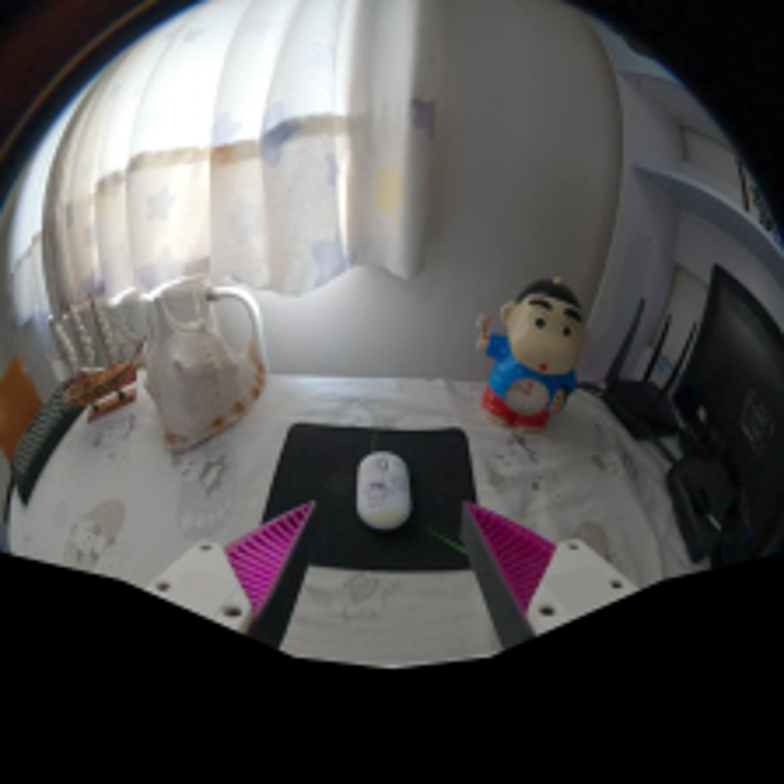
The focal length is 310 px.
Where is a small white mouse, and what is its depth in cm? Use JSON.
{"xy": [383, 477], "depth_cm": 33.6}
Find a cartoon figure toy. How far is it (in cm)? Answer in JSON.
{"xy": [533, 379], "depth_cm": 39.2}
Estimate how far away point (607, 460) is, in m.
0.404
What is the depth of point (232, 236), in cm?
47.1
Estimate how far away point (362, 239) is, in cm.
57.0
